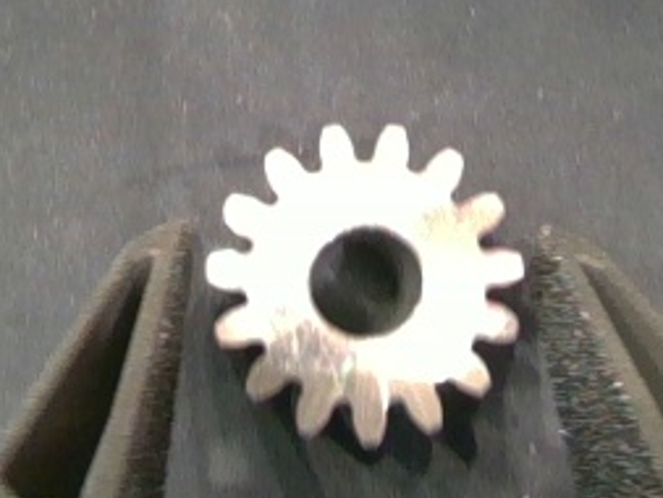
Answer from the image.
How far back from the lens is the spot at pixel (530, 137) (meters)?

about 0.143 metres

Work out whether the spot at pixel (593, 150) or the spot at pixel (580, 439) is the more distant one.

the spot at pixel (593, 150)

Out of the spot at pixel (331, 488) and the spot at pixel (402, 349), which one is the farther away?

the spot at pixel (331, 488)

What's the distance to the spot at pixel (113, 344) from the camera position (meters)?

about 0.098 metres

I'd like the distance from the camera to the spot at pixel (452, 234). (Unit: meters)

about 0.113 metres

